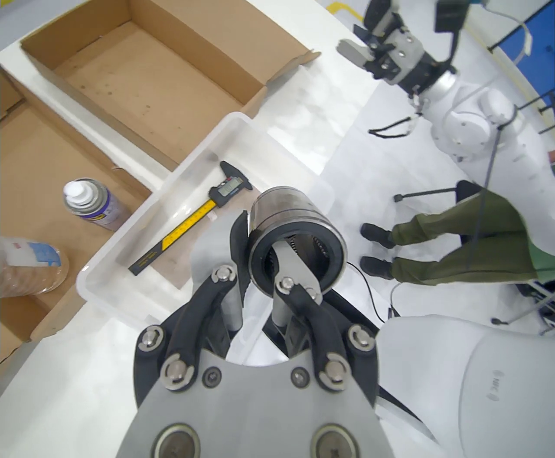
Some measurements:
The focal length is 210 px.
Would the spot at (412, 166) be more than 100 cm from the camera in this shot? Yes
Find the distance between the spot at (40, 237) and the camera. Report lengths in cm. 27.0 cm
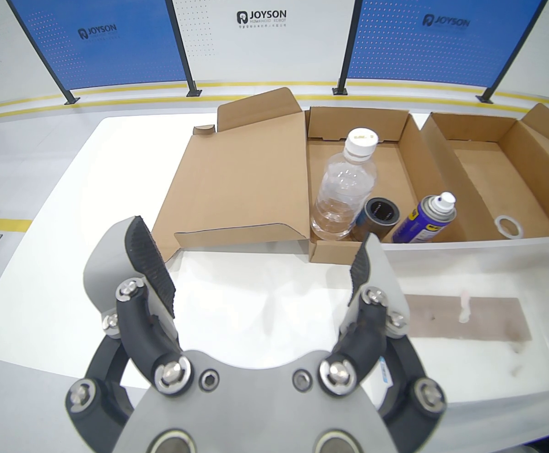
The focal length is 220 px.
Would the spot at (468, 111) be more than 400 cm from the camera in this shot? No
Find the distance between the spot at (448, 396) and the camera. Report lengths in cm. 25.8 cm
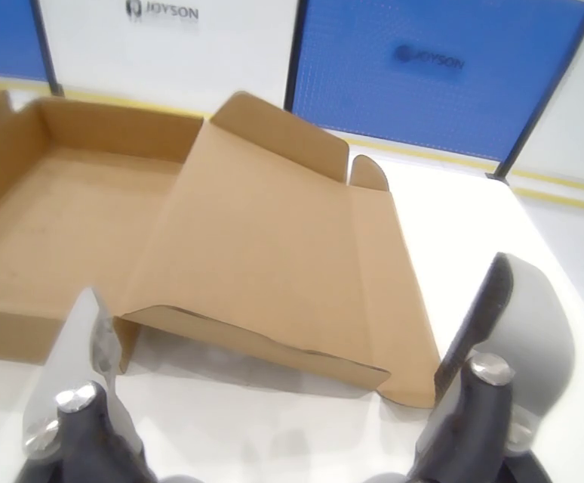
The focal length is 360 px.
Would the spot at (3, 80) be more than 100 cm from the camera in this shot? Yes
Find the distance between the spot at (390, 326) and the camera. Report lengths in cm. 33.8 cm
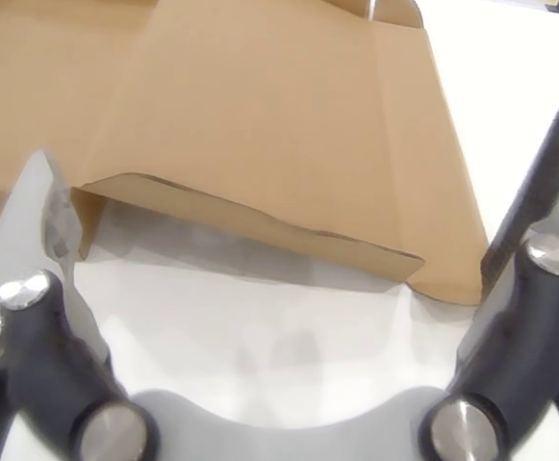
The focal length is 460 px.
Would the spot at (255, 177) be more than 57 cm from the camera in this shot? No
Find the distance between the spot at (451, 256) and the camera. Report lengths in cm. 32.0 cm
